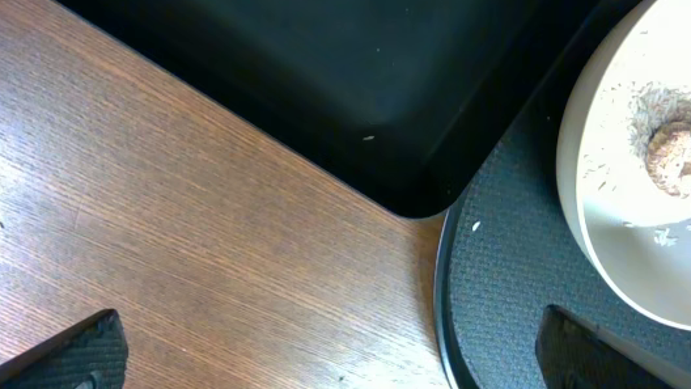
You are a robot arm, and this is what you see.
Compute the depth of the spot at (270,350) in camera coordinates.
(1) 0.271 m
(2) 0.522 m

(1)

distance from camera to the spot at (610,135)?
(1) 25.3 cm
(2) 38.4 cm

(1)

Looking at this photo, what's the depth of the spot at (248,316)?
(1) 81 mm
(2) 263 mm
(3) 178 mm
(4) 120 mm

(2)

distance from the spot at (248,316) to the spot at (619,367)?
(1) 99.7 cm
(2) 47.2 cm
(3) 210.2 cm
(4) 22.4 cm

(4)

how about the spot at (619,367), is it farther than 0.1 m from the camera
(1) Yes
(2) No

(2)

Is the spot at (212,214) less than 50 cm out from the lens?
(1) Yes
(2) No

(1)

